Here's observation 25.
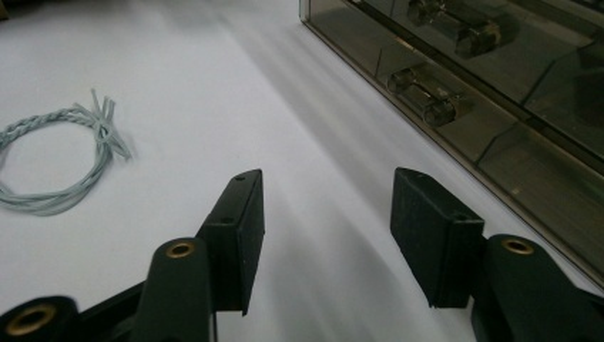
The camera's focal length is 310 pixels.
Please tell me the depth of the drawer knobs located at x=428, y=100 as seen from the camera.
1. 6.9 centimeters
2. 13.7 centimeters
2
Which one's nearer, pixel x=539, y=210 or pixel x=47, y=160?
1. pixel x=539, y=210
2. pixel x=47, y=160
1
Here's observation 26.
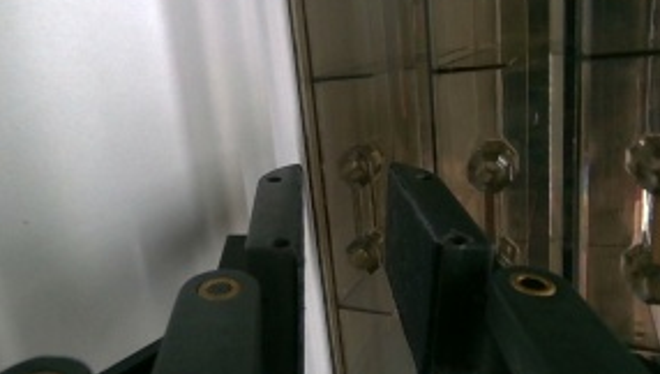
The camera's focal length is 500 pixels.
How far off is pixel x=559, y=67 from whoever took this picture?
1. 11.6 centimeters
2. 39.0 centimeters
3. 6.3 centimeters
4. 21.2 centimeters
1
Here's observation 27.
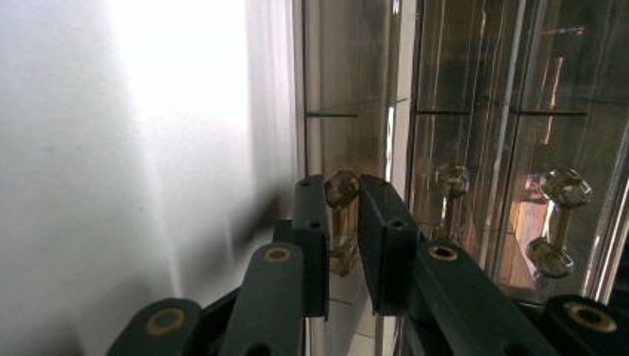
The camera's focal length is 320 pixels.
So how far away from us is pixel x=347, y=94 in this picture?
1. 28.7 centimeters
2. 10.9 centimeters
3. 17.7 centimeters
2
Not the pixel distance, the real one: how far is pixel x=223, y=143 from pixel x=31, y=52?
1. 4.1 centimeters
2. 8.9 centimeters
1
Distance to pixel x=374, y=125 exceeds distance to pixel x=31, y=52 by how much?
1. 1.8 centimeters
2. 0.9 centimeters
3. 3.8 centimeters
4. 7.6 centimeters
4
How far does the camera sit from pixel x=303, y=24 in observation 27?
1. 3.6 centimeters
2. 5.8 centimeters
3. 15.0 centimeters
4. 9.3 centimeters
4
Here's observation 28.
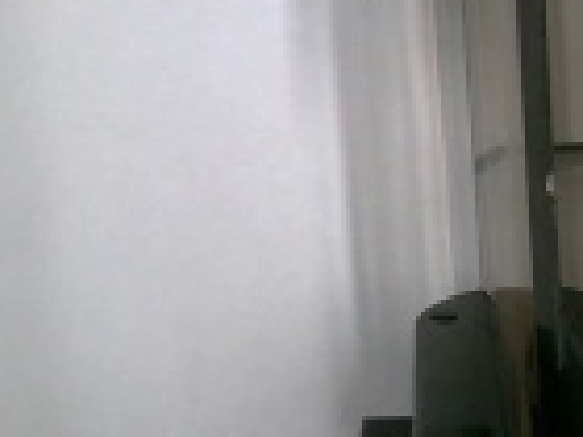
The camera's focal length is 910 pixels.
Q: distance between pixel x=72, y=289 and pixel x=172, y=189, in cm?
1.7 centimeters
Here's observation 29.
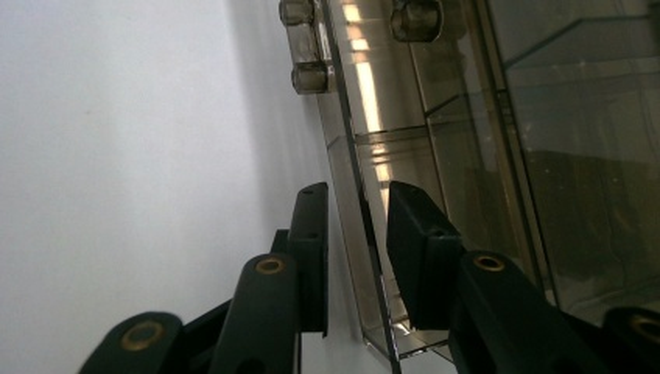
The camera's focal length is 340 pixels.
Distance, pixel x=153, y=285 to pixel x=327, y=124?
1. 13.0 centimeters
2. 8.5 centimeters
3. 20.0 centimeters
2
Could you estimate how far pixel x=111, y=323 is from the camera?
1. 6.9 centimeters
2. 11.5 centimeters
2
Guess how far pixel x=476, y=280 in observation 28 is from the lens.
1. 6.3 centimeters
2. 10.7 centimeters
2
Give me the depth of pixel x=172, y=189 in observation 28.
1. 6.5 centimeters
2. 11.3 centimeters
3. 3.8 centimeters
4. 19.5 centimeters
2
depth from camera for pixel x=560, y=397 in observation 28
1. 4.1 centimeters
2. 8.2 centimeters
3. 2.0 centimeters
2
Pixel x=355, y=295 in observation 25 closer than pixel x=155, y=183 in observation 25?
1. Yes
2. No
1
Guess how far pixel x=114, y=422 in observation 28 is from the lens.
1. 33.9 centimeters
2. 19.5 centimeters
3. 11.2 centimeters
3
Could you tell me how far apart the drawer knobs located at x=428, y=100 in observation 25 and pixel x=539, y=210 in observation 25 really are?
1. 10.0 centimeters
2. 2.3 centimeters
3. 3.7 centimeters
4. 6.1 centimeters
4
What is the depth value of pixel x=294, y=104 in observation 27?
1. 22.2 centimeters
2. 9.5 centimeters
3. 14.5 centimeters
2
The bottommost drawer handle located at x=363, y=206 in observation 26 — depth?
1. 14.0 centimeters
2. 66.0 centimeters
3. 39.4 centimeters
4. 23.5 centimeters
1
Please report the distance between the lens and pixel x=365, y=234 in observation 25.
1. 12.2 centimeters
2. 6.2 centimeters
1
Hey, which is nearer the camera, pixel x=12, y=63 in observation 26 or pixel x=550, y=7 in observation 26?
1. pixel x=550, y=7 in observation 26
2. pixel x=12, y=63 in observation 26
2
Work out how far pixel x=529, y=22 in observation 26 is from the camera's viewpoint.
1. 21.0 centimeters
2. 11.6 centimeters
2
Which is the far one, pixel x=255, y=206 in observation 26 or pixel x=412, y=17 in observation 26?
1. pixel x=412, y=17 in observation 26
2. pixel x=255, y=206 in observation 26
1
